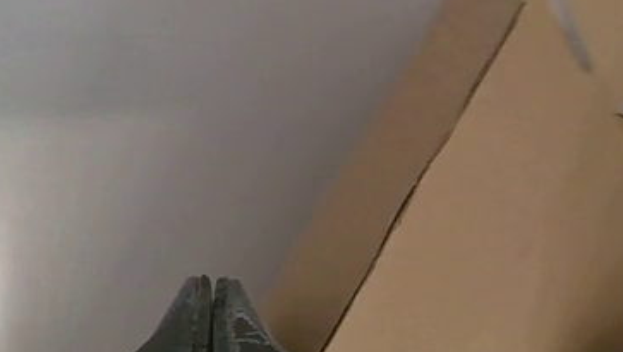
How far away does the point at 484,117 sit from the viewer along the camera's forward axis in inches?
9.43

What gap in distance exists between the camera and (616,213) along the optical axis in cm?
29.1

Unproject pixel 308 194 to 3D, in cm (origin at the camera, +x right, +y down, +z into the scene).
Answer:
(-0.2, 0.6, 22.2)

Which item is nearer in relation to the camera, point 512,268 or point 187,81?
point 187,81

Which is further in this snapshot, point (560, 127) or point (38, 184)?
point (560, 127)

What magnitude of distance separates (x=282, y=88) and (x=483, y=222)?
3.61 inches

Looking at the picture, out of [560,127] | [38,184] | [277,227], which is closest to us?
[38,184]

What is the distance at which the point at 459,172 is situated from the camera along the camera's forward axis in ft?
0.797

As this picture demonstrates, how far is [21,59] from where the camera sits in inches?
6.65

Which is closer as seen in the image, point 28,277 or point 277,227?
point 28,277

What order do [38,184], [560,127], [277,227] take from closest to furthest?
[38,184] → [277,227] → [560,127]

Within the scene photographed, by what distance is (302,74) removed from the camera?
209 mm

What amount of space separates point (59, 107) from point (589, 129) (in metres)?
0.182

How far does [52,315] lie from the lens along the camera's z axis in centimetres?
19.3

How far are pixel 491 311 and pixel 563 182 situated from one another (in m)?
0.052

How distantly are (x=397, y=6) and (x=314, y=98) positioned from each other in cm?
3.5

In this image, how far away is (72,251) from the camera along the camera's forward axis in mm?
190

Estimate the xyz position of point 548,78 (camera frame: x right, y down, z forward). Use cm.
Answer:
(7.5, -3.1, 24.9)

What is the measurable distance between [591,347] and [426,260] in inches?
4.27

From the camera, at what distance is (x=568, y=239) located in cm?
28.2

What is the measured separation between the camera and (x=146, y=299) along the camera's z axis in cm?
20.6

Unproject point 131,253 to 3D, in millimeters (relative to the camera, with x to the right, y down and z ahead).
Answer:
(-50, 21, 199)
